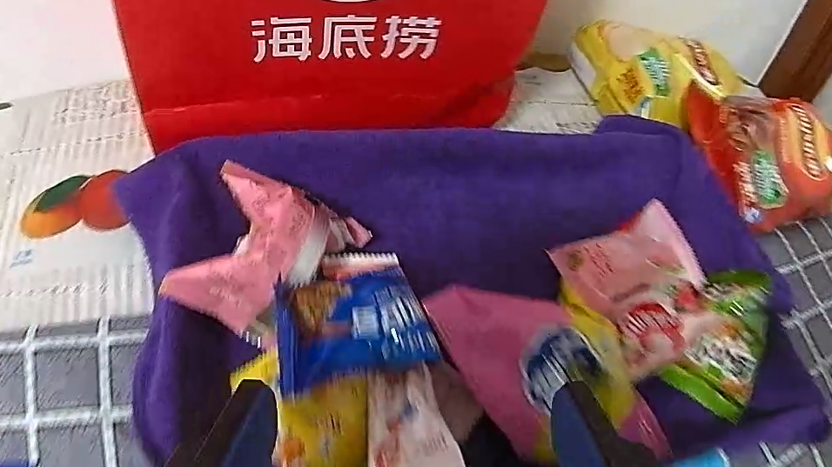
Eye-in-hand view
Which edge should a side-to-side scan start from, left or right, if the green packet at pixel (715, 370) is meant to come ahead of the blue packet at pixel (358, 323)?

Right

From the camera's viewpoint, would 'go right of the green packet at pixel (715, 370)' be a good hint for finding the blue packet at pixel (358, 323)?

No

